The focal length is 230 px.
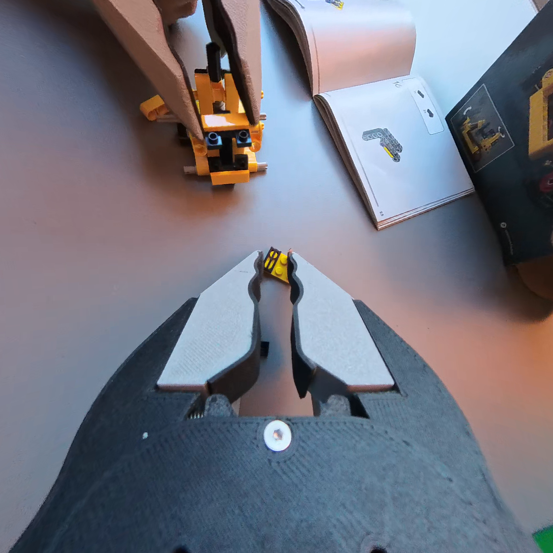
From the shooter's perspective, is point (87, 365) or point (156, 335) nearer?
point (156, 335)

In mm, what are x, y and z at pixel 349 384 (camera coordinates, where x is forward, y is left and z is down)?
(64, -20, 30)

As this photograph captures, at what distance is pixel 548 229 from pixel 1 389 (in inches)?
13.26

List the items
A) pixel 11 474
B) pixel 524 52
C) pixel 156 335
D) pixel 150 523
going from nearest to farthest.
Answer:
pixel 150 523 → pixel 156 335 → pixel 11 474 → pixel 524 52

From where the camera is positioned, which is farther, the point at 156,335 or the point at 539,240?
the point at 539,240

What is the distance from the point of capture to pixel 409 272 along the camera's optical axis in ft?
0.566

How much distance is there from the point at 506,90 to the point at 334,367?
0.743 ft

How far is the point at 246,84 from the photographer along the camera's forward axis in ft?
0.371

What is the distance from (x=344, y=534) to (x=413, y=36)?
305mm

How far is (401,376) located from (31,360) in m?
0.176

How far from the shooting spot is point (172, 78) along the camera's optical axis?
0.103m

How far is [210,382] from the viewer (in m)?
0.064

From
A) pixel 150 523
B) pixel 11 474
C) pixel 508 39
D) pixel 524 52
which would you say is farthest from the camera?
pixel 508 39

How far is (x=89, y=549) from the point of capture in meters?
0.036

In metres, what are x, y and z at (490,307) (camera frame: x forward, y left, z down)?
(0.178, -0.165, 0.024)

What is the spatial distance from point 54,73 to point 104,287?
5.97 inches

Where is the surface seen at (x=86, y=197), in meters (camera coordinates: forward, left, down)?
(0.144, 0.118, -0.049)

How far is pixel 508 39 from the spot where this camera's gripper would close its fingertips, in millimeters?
355

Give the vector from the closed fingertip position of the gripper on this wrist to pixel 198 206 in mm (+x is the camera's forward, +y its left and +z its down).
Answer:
(3, 52, -33)

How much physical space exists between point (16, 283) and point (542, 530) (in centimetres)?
35.7

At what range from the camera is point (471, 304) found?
0.577 feet

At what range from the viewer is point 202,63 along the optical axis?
177mm

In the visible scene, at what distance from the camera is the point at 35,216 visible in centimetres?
13.7

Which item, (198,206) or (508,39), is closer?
(198,206)

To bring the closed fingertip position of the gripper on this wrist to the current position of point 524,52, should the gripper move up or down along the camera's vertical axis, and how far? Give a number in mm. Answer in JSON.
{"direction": "up", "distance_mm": 126}

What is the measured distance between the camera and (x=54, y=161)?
145mm

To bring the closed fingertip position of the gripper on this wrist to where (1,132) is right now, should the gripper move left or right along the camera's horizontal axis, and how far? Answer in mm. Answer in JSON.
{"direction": "left", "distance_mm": 169}
